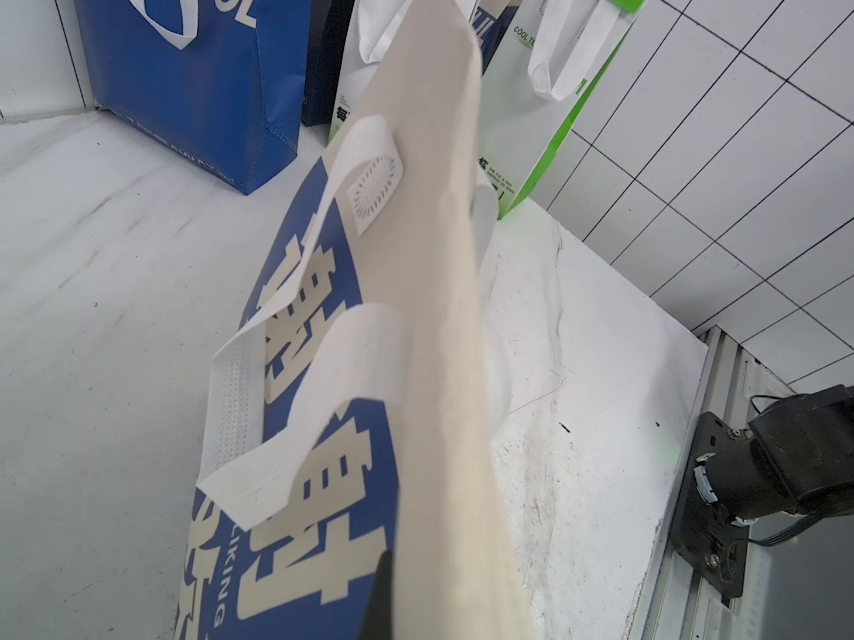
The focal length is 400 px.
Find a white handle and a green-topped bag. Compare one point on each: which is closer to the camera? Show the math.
White handle: pixel (191, 23), depth ≈ 33.0 cm
Green-topped bag: pixel (557, 47), depth ≈ 44.0 cm
Depths: 33.0 < 44.0
Closer: white handle
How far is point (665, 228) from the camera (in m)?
0.596
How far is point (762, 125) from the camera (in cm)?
48.3
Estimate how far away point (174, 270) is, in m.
0.346
